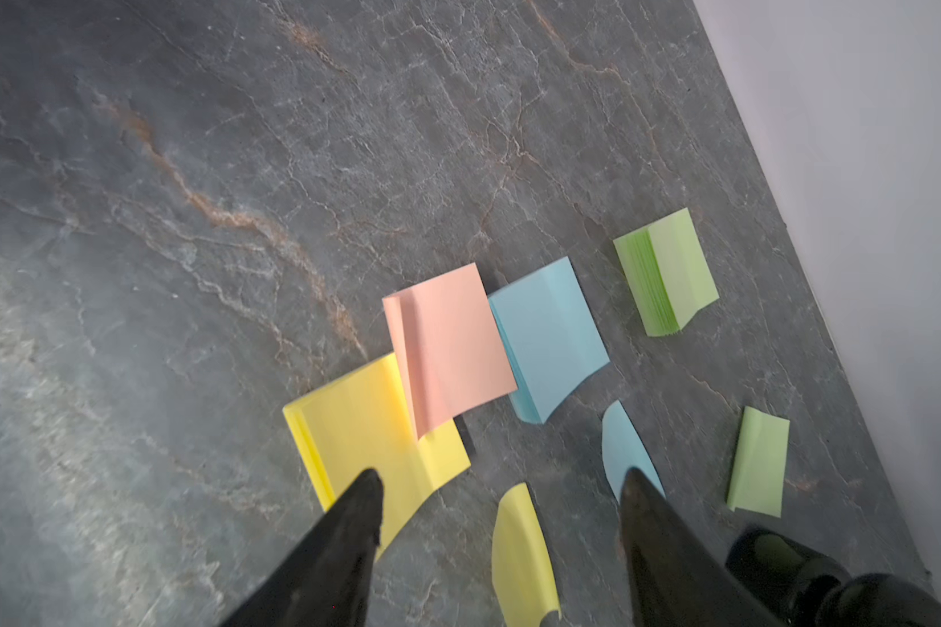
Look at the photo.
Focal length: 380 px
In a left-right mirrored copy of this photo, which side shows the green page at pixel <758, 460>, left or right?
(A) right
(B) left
B

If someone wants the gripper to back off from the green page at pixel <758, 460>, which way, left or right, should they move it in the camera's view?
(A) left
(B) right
A

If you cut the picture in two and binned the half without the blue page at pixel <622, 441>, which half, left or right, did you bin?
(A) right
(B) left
B

